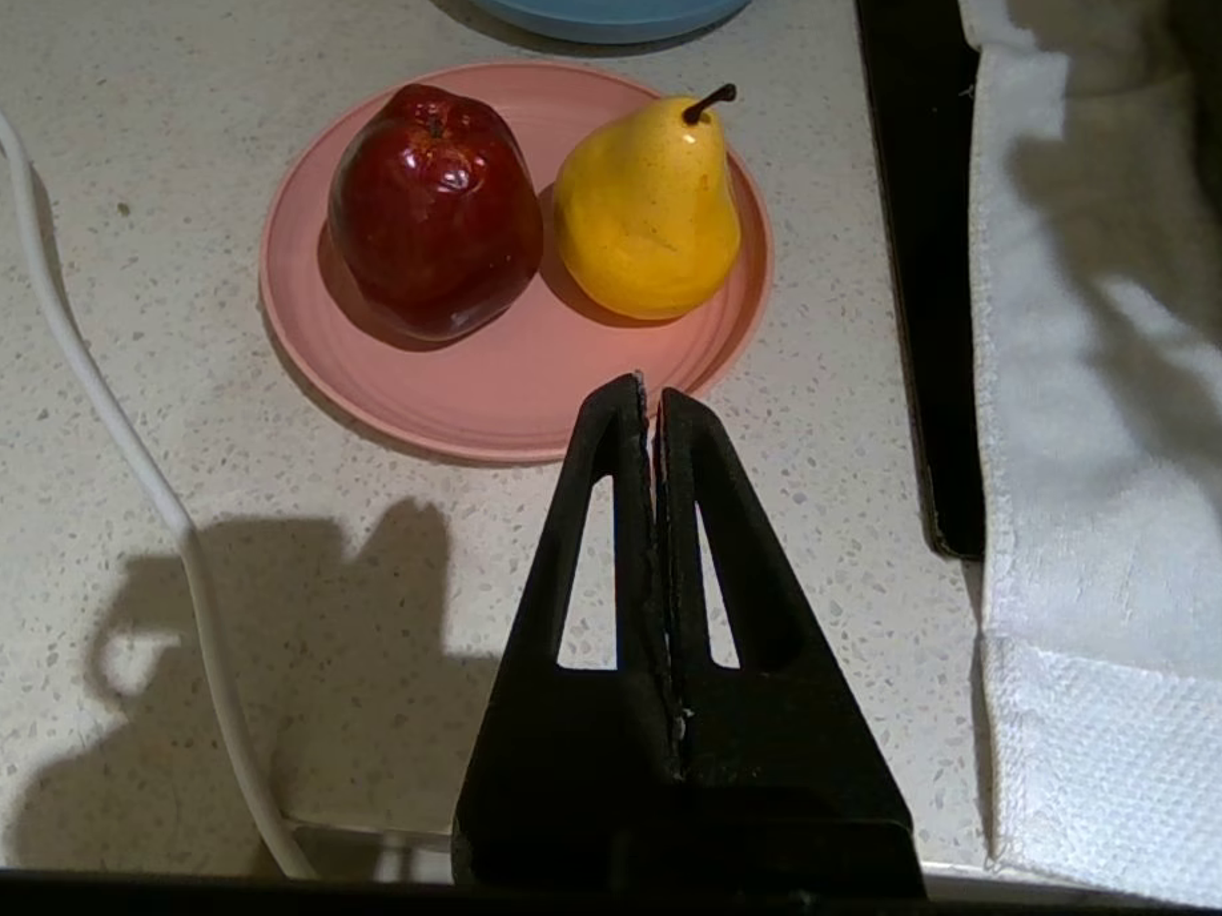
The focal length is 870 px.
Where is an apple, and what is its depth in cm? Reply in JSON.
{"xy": [431, 195], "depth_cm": 27.1}
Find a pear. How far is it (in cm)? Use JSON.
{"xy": [644, 212], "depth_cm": 29.2}
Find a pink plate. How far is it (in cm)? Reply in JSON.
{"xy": [474, 398], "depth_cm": 32.4}
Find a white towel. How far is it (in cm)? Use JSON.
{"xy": [1196, 618], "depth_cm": 29.1}
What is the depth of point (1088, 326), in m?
0.349
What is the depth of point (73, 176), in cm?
37.1
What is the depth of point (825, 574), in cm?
30.3
